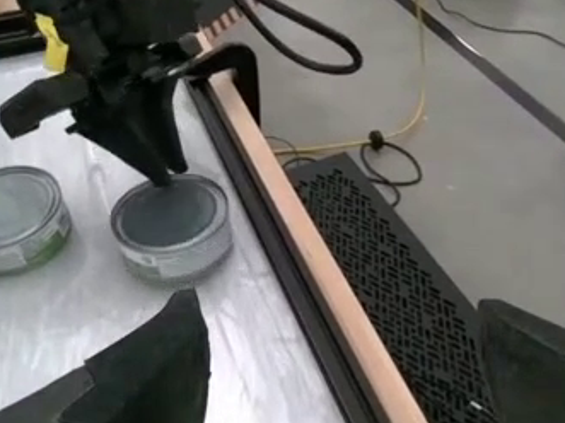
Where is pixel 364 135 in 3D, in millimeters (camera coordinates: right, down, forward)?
(278, -256, 1872)

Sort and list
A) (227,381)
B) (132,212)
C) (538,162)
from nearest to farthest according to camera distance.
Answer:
(227,381) < (132,212) < (538,162)

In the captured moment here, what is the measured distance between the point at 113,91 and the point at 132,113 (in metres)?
0.021

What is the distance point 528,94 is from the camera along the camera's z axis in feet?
6.686

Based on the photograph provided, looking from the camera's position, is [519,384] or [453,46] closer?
[519,384]

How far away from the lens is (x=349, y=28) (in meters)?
2.381

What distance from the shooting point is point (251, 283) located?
40.0 centimetres

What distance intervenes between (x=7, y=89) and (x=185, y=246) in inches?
12.85

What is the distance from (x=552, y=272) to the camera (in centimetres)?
147.0

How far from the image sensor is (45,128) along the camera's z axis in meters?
0.531

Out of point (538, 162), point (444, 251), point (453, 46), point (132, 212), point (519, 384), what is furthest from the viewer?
point (453, 46)

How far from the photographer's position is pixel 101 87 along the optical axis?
1.277ft

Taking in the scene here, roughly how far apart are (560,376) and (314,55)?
223.9 cm

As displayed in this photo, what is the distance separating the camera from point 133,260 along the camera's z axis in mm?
391

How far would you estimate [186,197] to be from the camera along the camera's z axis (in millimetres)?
412

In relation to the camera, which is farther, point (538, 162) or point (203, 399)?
point (538, 162)

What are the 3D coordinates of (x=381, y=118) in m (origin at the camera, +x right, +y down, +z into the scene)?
(0.348, -0.325, 1.940)

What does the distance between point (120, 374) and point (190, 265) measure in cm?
32.7

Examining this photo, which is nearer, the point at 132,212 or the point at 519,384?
the point at 519,384

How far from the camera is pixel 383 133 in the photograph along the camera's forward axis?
1879 mm

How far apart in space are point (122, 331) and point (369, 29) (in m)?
2.219

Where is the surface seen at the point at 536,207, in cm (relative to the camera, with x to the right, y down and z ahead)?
(76.3, -1.2, 163.7)

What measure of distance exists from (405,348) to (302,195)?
296mm
